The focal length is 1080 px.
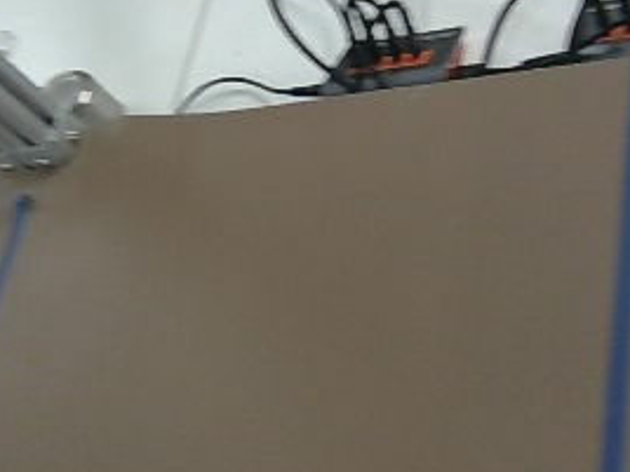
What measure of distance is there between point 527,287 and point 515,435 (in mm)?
71

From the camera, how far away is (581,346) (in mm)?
499

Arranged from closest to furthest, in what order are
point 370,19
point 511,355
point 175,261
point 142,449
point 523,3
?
point 511,355, point 142,449, point 175,261, point 523,3, point 370,19

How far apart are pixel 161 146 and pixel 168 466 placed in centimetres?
19.7

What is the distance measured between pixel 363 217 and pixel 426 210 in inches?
1.39

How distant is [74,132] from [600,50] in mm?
333

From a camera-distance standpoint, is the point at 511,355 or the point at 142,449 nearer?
the point at 511,355

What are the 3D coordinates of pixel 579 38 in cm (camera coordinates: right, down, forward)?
(16.6, -12.3, 67.0)

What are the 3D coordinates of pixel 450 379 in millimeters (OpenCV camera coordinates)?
(63, 66, 515)

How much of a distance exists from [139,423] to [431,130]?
216mm

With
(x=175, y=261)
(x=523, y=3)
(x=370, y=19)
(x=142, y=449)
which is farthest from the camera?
(x=370, y=19)

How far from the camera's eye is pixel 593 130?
1.788 ft

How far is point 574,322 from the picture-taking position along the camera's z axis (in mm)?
504

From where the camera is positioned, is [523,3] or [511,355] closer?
[511,355]

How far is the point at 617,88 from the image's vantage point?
1.808 feet

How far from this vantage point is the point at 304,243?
0.582 m

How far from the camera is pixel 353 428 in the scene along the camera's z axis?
1.716 ft

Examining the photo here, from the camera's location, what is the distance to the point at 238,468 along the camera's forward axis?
21.14 inches

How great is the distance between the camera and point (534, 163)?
1.804 feet

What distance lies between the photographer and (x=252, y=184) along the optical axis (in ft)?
2.015

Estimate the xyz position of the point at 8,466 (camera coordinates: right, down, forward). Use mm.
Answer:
(-162, 121, 589)

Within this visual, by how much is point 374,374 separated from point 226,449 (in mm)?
82
